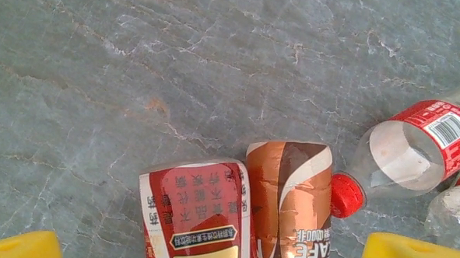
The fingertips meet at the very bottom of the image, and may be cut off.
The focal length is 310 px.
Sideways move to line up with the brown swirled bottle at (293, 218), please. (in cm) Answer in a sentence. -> To line the gripper up with the brown swirled bottle at (293, 218), it needs to move 5.0 centimeters right.
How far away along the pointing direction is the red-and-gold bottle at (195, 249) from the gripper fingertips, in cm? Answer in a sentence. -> The axial distance from the jaws to the red-and-gold bottle at (195, 249) is 4.8 centimeters.
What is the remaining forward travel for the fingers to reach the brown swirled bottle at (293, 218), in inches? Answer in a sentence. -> The remaining forward travel before the fingers are even with the brown swirled bottle at (293, 218) is 3.0 inches.
